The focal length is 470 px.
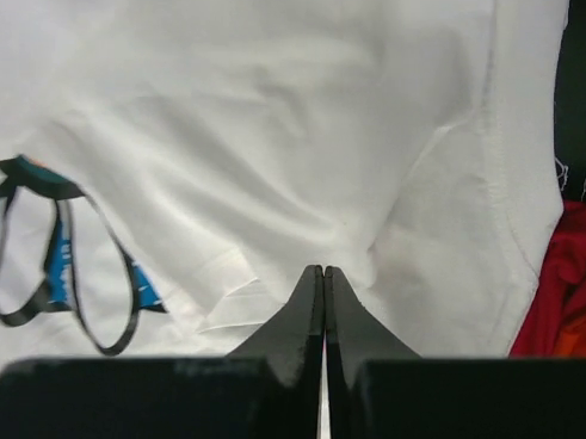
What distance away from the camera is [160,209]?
0.779ft

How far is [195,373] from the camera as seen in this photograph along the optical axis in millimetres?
35

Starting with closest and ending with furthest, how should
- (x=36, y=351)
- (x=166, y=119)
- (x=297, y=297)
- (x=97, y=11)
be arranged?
1. (x=297, y=297)
2. (x=97, y=11)
3. (x=166, y=119)
4. (x=36, y=351)

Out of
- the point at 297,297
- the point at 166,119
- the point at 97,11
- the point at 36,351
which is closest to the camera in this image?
the point at 297,297

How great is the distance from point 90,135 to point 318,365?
0.186 m

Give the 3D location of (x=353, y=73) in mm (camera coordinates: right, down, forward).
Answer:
(27, -65, 205)

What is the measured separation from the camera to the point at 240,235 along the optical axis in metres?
0.237

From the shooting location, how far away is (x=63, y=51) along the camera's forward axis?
0.679 ft

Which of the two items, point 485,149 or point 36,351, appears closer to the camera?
point 485,149

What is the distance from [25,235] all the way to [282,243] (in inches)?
5.18

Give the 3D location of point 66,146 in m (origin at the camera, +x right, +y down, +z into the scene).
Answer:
(-0.106, -0.035, 0.227)

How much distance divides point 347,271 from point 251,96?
0.335 feet

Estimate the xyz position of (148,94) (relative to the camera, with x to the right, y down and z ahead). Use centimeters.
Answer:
(-6.4, -5.6, 21.4)

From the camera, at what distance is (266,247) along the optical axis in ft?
0.781

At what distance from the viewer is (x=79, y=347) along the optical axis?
27.9 centimetres

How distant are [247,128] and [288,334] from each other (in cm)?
14.5

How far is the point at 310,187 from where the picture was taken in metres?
0.229

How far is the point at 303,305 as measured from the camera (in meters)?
0.108

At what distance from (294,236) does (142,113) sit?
9.2 centimetres

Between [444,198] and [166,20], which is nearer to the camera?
[166,20]

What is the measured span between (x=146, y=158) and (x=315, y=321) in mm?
157

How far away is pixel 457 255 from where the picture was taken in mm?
239
